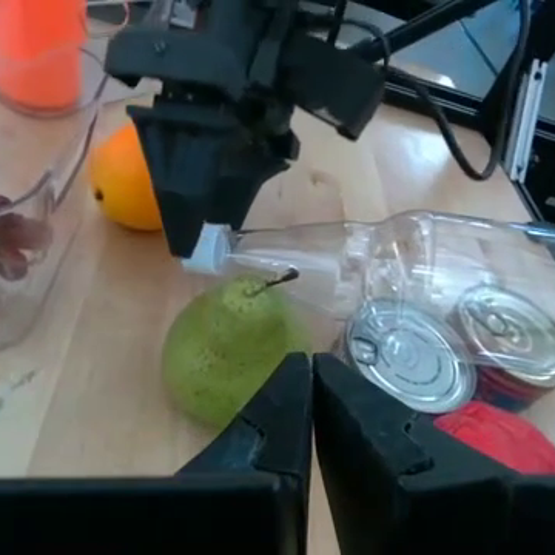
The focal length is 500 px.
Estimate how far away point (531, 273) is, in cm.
27.8
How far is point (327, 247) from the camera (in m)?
0.284
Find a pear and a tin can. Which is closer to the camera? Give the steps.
Pear: at (235, 332), depth ≈ 24.3 cm
Tin can: at (400, 344), depth ≈ 29.7 cm
Depths: 24.3 < 29.7
Closer: pear
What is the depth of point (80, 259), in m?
0.325
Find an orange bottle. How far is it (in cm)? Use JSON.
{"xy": [36, 25], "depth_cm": 36.9}
